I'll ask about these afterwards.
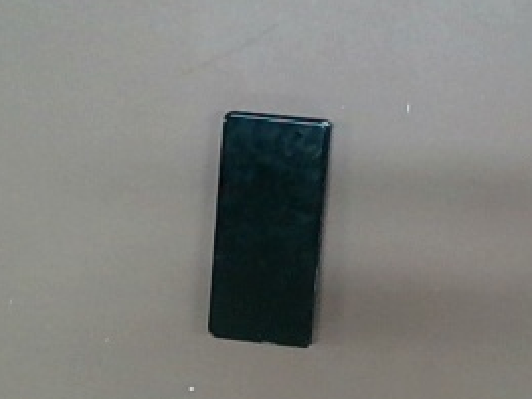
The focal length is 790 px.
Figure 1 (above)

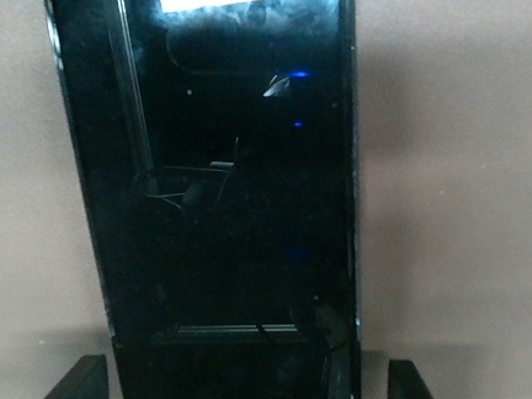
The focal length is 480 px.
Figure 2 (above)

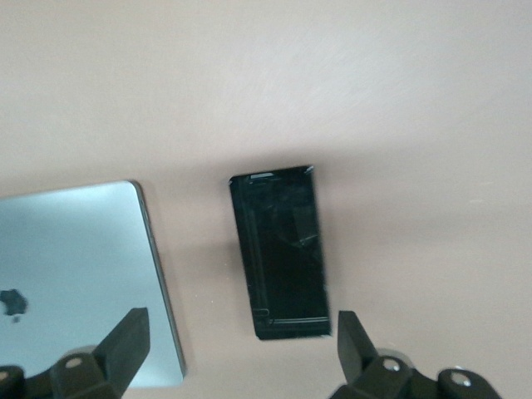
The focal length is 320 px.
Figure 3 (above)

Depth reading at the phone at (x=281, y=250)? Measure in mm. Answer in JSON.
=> {"result_mm": 279}
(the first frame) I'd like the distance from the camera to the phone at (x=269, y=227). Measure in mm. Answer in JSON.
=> {"result_mm": 534}
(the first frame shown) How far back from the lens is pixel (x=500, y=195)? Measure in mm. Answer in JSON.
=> {"result_mm": 515}
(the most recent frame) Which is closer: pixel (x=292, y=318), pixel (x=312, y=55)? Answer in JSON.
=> {"result": "pixel (x=312, y=55)"}
